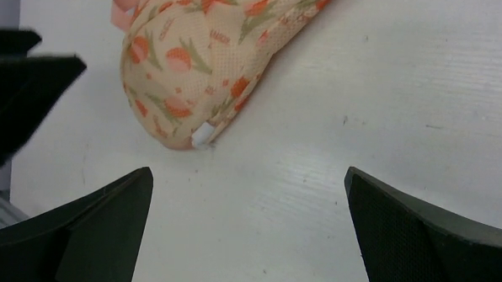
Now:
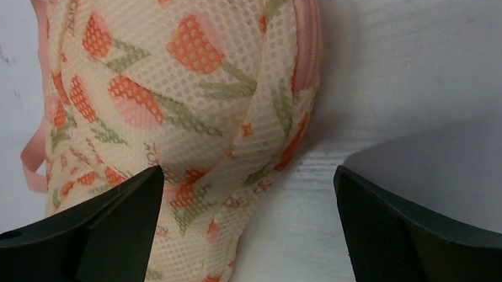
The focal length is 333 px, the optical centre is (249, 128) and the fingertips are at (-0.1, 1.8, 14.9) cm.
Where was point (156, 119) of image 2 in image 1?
out of view
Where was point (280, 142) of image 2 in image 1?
out of view
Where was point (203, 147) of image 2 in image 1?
out of view
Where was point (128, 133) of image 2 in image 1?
out of view
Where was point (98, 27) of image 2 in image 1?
out of view
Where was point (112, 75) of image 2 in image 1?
out of view
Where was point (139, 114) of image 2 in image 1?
out of view
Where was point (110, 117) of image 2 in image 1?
out of view
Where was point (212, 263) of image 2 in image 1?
[249, 66]
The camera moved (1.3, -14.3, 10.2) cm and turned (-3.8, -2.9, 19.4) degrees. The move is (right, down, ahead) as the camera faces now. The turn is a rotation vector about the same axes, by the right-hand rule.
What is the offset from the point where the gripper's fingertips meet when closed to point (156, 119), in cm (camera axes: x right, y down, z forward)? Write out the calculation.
Match in image 1: out of view, so can't triangulate
Estimated depth: about 13.2 cm
Right of the camera = (x - centre x) * depth / focal length = (156 - 249) * 13.2 / 333 = -3.7 cm
Down from the camera = (y - centre y) * depth / focal length = (119 - 128) * 13.2 / 333 = -0.4 cm
From the fingertips = (right, down, depth) - fingertips = (-3.7, -0.4, 13.2) - (-0.1, 1.8, 14.9) = (-3.6, -2.2, -1.7) cm
If I closed now, would that point be between the fingertips? no
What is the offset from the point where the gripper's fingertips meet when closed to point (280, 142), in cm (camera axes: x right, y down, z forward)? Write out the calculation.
Match in image 1: out of view, so can't triangulate
Estimated depth: about 13.1 cm
Right of the camera = (x - centre x) * depth / focal length = (280 - 249) * 13.1 / 333 = 1.2 cm
Down from the camera = (y - centre y) * depth / focal length = (142 - 128) * 13.1 / 333 = 0.6 cm
From the fingertips = (right, down, depth) - fingertips = (1.2, 0.6, 13.1) - (-0.1, 1.8, 14.9) = (1.3, -1.2, -1.8) cm
If I closed now, would that point be between the fingertips? no
